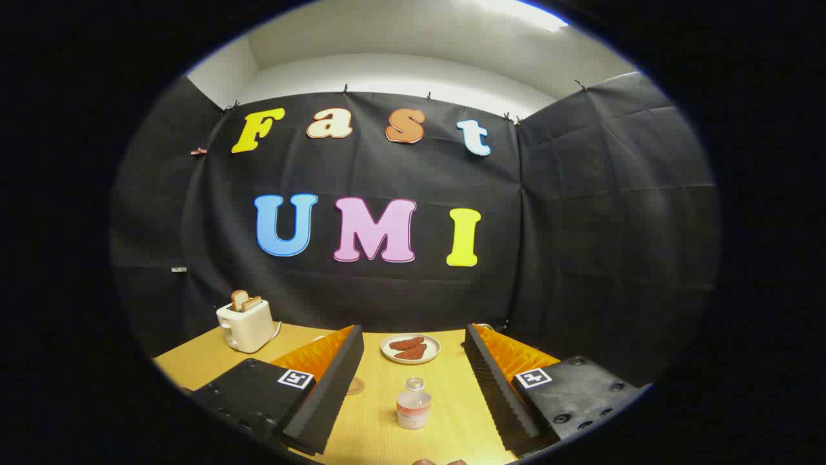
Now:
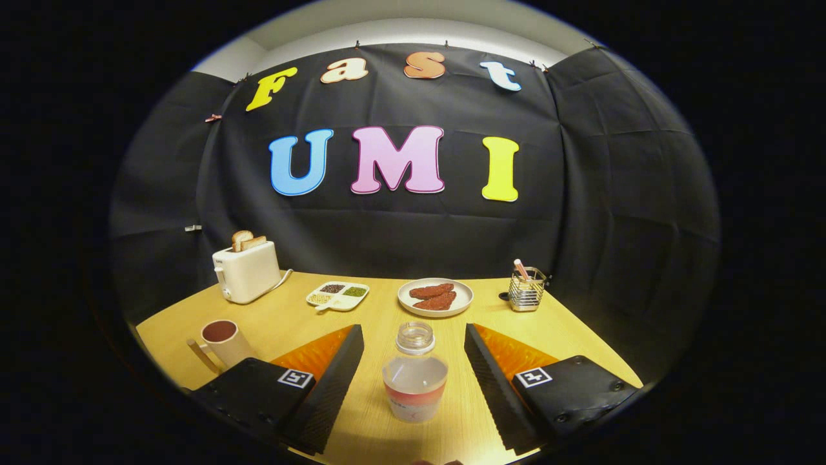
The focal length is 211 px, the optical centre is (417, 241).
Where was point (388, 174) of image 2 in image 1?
[367, 245]
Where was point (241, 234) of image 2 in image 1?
[238, 294]
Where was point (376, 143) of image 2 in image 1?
[356, 214]
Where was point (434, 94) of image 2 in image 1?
[411, 162]
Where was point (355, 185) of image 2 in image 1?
[337, 253]
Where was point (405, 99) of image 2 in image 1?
[384, 166]
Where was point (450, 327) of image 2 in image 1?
[424, 371]
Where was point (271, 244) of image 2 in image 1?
[266, 303]
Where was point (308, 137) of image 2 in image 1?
[293, 199]
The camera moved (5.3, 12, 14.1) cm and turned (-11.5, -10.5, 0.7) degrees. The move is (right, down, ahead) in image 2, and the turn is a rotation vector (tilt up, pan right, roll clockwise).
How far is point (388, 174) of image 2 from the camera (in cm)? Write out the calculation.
In image 1: (367, 245)
Lens distortion: too large to triangulate
Depth: about 73.7 cm
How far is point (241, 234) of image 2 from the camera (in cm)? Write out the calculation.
In image 1: (238, 294)
Lens distortion: too large to triangulate
Depth: about 49.3 cm
